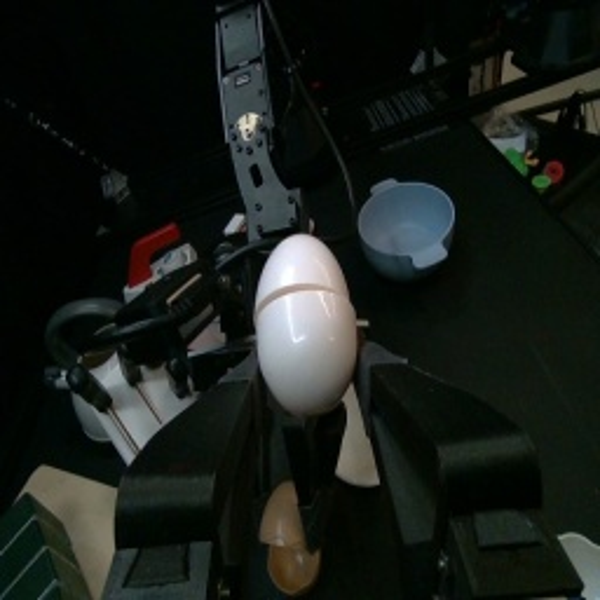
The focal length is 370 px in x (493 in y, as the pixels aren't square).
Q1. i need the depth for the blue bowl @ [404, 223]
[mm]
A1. 539

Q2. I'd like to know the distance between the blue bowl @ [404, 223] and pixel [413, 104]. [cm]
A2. 30.6

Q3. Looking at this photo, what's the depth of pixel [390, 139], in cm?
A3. 69.0

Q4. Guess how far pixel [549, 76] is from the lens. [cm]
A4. 69.4

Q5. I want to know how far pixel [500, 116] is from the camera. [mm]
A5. 1027

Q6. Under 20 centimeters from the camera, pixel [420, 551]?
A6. Yep.

